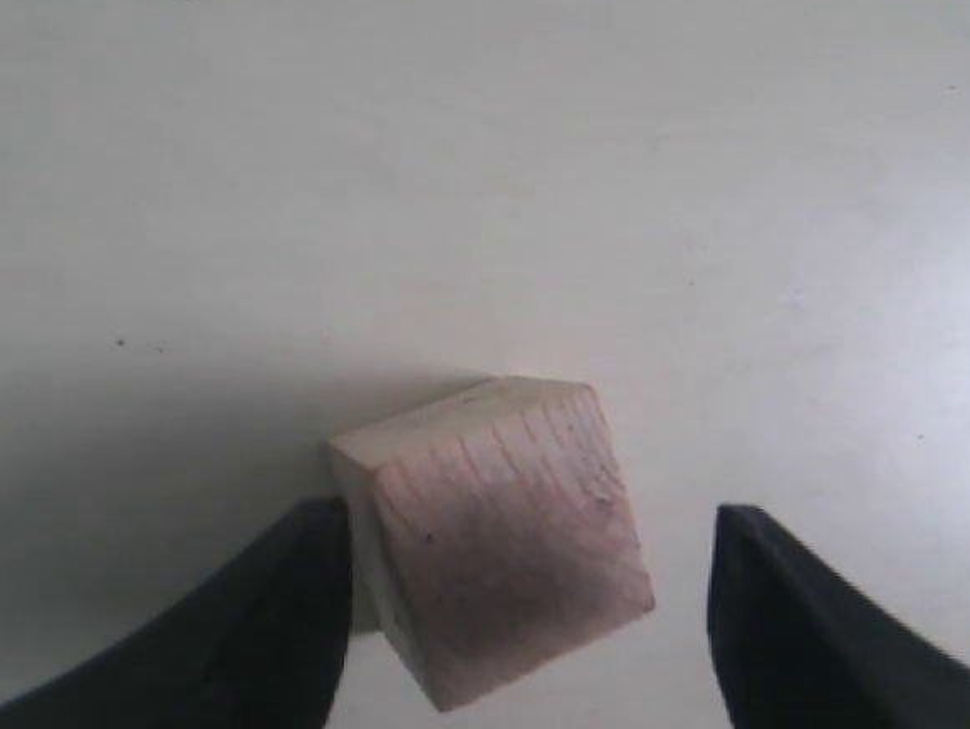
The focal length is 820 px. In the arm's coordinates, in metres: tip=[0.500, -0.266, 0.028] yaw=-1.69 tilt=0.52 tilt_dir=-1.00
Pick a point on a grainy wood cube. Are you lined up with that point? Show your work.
Grainy wood cube: at (495, 531)
Where the gripper would land: (523, 549)
Gap right in the image ~ -0.004 m
Gap up in the image ~ 0.003 m
Image right, in the arm's axes = (cos(yaw), sin(yaw)) = (cos(-1.69), sin(-1.69)) = (-0.119, -0.993)
Image up, in the arm's axes = (-sin(yaw), cos(yaw)) = (0.993, -0.119)
Move = gap right * image right + gap up * image up = -0.004 * (-0.119, -0.993) + 0.003 * (0.993, -0.119) = (0.003, 0.004) m
Target = tip + move = (0.500, -0.266) + (0.003, 0.004) = (0.503, -0.262) m
Distance to move = sqrt(0.003**2 + 0.004**2) = 0.005 m
Lined up (within 0.02 m)? 0.005 < 0.02, so yes
